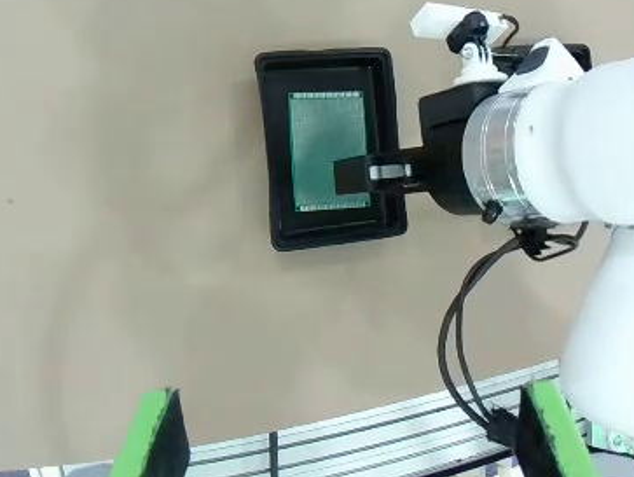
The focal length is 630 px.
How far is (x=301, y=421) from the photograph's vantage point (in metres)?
0.652

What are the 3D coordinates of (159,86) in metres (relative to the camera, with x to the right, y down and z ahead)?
(-0.154, -0.146, 0.585)

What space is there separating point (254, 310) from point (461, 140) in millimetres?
312

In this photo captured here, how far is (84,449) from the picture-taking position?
0.599 metres

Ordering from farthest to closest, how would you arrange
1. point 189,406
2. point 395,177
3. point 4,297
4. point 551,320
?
point 551,320 > point 189,406 > point 4,297 > point 395,177

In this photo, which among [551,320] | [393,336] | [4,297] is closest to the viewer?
[4,297]

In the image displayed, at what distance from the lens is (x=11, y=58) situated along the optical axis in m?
0.547

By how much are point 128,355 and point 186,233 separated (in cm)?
13.6

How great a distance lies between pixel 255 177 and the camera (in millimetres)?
617

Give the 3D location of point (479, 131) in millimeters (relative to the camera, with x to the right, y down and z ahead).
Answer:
(99, -65, 370)

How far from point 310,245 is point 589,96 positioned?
35.1 centimetres

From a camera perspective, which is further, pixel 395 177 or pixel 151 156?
pixel 151 156

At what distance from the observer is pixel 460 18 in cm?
41.5

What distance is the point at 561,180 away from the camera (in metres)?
0.320

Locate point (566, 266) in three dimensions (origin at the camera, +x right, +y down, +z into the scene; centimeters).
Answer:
(29.9, 3.6, 71.5)

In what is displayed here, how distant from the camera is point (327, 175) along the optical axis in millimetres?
633

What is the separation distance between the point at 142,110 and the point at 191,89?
52 millimetres

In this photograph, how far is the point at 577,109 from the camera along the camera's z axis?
11.77 inches

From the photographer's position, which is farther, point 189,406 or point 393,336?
point 393,336

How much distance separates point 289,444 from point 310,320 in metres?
0.245

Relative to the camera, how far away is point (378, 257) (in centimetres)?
65.6

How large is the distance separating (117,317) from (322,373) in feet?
0.715

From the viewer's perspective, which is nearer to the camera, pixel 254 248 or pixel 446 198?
pixel 446 198
